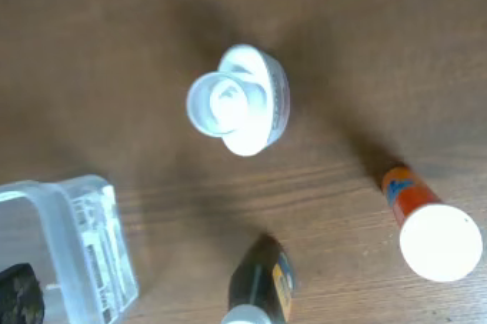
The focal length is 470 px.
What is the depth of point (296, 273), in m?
0.355
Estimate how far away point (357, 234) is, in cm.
34.6
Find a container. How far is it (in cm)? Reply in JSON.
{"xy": [440, 233], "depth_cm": 20.5}
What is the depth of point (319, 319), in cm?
35.4
